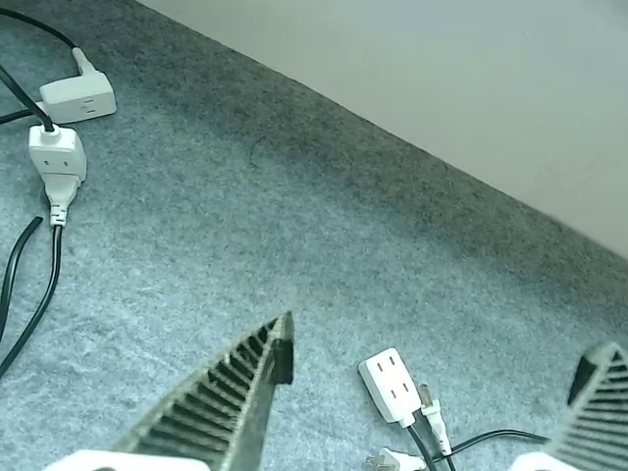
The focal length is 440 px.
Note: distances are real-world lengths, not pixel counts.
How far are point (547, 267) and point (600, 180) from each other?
10.1cm

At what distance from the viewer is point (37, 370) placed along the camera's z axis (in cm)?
28.4

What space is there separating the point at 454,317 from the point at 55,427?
31.9 cm

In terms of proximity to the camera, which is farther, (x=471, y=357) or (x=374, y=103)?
(x=374, y=103)

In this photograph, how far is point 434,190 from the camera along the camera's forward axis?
0.459 m

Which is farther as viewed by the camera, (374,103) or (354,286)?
(374,103)

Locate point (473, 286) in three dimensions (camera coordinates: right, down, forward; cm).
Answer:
(14.3, 4.9, 42.9)

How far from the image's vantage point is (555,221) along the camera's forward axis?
1.644 feet

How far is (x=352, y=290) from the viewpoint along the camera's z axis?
383 millimetres

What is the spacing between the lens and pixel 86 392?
0.289 meters

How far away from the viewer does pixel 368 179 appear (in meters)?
0.436

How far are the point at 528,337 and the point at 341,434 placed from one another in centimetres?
21.3

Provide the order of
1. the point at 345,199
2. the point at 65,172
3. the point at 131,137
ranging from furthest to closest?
the point at 345,199 → the point at 131,137 → the point at 65,172

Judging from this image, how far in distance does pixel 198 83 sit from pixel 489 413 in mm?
394

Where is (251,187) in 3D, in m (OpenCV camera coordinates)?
(-0.065, -0.042, 0.390)

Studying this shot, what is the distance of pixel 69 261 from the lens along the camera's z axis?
0.317 m

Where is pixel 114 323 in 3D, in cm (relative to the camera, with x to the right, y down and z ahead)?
(-14.8, 6.1, 31.1)

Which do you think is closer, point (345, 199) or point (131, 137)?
point (131, 137)

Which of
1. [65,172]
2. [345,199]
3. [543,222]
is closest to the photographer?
[65,172]

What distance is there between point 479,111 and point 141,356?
0.358 meters

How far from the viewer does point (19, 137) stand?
34.2 centimetres

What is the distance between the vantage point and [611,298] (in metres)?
0.490

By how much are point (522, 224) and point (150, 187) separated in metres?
0.378
